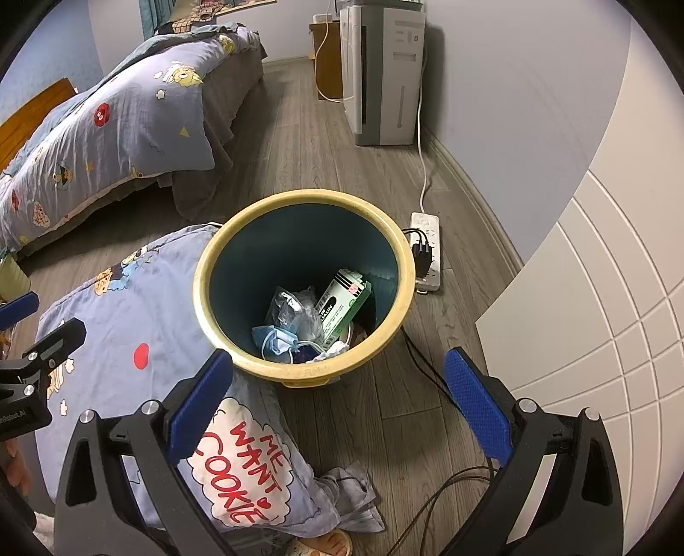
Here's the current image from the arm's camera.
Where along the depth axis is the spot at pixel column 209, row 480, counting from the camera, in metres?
0.183 m.
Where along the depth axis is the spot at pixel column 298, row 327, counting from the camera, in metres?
0.392 m.
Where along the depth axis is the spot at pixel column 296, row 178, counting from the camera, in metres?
0.819 m.
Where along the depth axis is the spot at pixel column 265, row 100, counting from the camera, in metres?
1.351 m.
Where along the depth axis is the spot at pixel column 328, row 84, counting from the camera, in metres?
1.189 m.
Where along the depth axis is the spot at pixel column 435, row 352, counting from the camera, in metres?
0.492 m.
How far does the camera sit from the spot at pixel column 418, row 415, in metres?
0.426 m.
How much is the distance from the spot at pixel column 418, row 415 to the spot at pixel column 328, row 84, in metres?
1.574 m.
